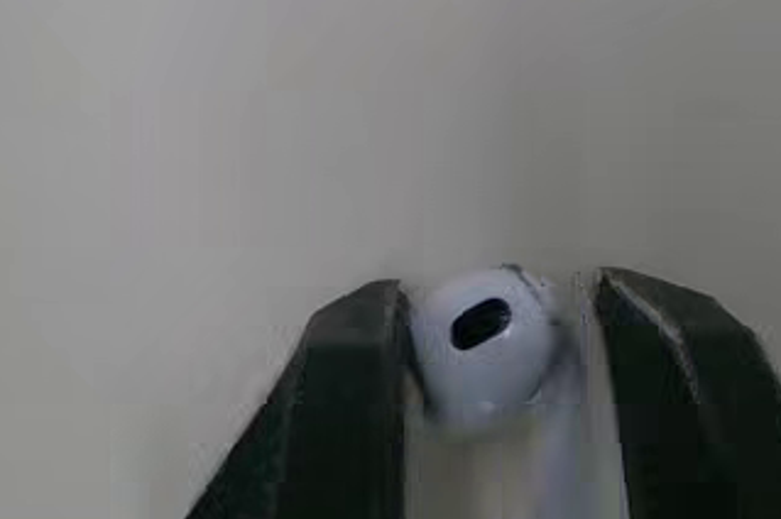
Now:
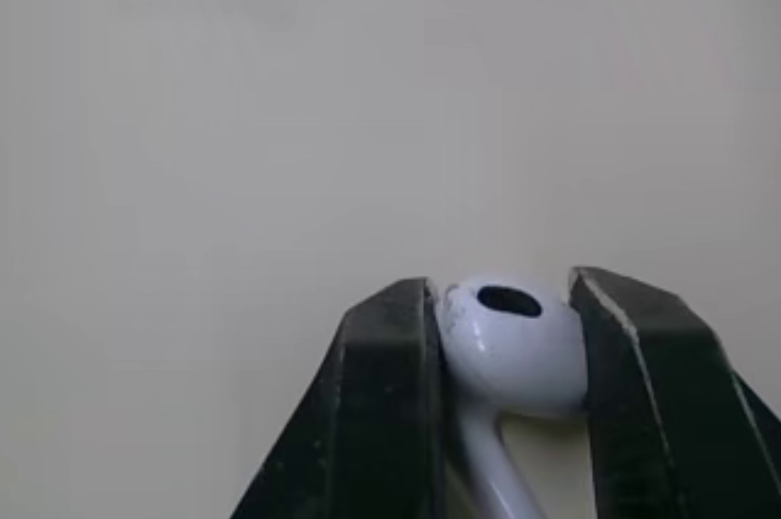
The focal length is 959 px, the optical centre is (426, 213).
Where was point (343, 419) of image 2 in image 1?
on the gripper
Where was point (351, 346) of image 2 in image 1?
on the gripper
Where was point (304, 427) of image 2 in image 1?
on the gripper
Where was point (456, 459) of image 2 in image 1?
on the gripper
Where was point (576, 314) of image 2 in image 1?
on the gripper
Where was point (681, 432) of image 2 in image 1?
on the gripper
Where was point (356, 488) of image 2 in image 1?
on the gripper
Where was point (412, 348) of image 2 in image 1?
on the gripper
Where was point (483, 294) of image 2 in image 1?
moved
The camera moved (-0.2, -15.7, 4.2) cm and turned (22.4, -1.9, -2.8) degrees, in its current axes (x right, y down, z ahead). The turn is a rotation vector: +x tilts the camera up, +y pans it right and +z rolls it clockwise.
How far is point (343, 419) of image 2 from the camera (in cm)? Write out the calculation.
In image 1: it moves with the camera, so can't triangulate
Estimated depth ~ 7.2 cm
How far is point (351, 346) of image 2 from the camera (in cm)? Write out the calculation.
In image 1: it moves with the camera, so can't triangulate
Estimated depth ~ 7.8 cm
